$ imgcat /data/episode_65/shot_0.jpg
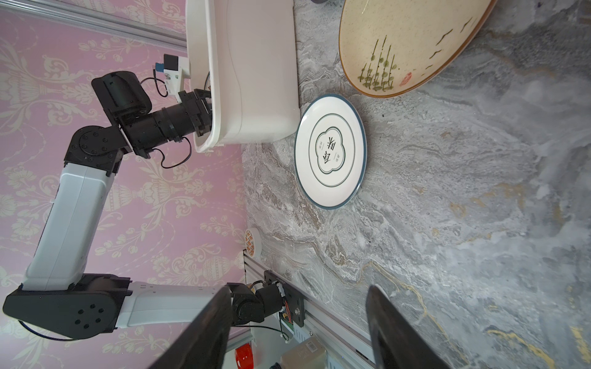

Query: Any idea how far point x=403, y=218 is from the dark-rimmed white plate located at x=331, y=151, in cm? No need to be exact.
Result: 15 cm.
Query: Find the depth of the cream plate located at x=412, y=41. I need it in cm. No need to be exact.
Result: 24 cm.
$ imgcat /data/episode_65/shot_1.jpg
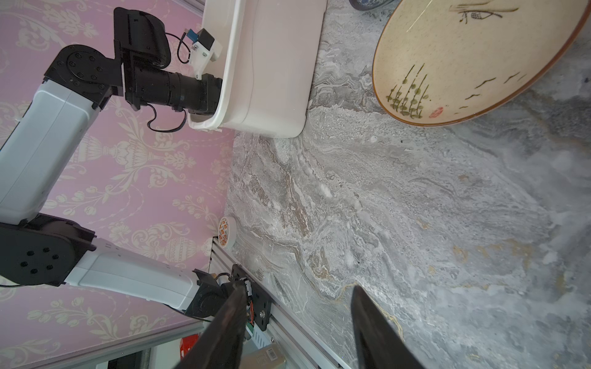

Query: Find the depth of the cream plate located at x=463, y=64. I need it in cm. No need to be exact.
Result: 23 cm.
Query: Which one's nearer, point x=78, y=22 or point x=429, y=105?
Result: Point x=429, y=105.
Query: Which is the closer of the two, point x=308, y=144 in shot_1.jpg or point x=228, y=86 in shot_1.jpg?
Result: Point x=228, y=86 in shot_1.jpg.
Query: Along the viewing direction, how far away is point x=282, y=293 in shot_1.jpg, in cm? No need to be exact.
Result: 43 cm.
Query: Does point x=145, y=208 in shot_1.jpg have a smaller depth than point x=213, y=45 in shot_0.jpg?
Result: No.
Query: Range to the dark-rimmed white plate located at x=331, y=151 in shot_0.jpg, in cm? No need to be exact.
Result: 36 cm.
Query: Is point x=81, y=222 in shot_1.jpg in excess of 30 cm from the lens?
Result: Yes.
